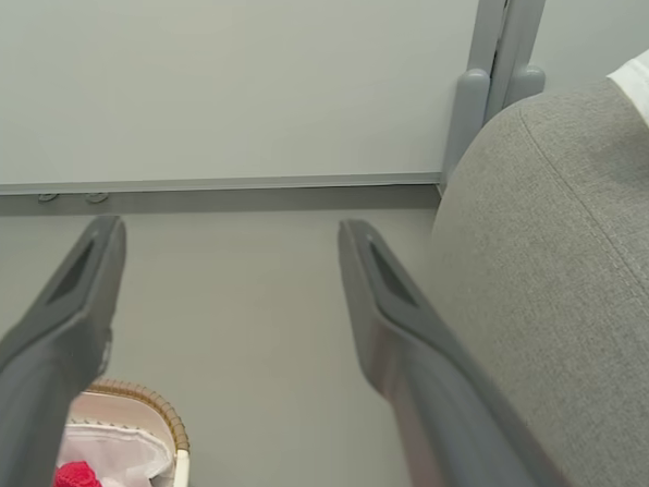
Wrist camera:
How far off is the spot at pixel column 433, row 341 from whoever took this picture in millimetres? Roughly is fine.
approximately 85 mm

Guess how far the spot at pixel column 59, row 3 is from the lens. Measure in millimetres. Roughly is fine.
approximately 601 mm

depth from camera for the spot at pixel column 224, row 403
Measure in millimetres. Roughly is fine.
approximately 612 mm

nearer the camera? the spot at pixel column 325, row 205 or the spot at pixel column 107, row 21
the spot at pixel column 107, row 21

